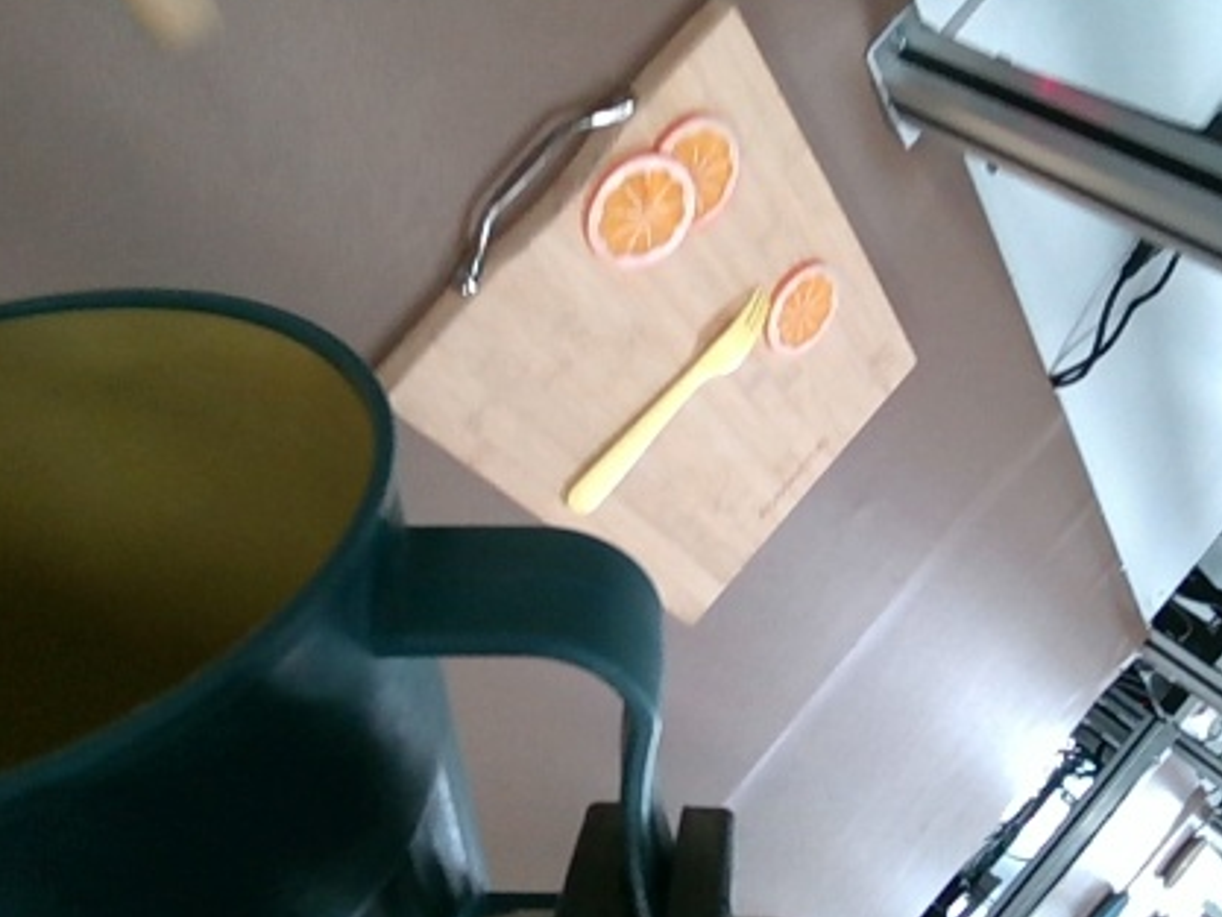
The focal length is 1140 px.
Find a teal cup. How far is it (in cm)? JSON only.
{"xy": [121, 748], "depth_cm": 9.4}
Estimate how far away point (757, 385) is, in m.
0.670
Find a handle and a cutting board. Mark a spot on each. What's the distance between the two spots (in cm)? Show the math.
Handle: at (531, 165), depth ≈ 49.0 cm
Cutting board: at (520, 376), depth ≈ 54.0 cm
Difference in the image plane ≈ 8.8 cm
Depth difference = 54.0 - 49.0 = 5.0 cm
Straight-line distance = √(difference in the image plane² + depth difference²) = √(8.8² + 5.0²) = 10.1 cm
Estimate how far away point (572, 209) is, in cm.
50.8
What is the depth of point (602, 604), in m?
0.124
